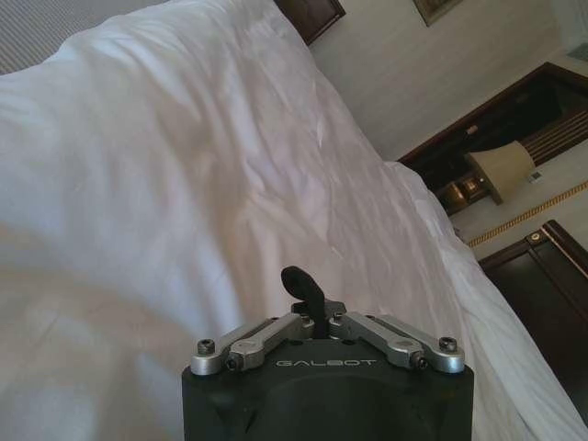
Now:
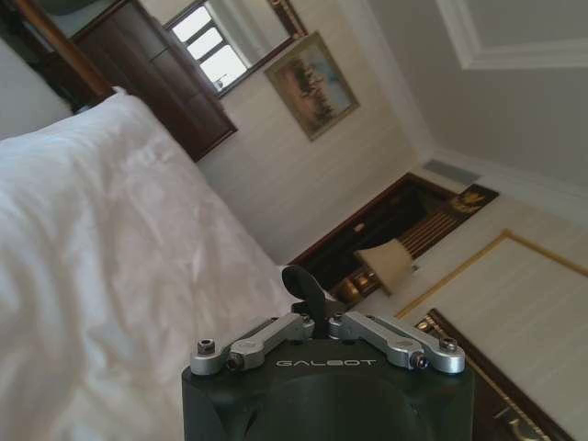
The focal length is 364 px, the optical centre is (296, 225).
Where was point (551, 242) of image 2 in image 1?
out of view
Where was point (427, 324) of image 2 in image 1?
[540, 236]
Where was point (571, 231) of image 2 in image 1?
out of view
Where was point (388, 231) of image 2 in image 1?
[508, 133]
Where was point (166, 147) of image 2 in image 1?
[281, 23]
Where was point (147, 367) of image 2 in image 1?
[294, 201]
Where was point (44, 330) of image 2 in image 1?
[220, 146]
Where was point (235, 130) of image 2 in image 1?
[343, 13]
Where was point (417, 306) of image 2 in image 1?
[531, 217]
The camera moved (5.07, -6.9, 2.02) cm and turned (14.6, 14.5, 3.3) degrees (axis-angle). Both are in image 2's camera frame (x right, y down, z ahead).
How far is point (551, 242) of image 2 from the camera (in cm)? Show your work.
Same point in image 1: out of view, so can't triangulate
Depth by eye ≈ 238.4 cm
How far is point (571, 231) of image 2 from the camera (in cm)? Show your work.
Same point in image 1: out of view, so can't triangulate
Depth by eye ≈ 236.6 cm
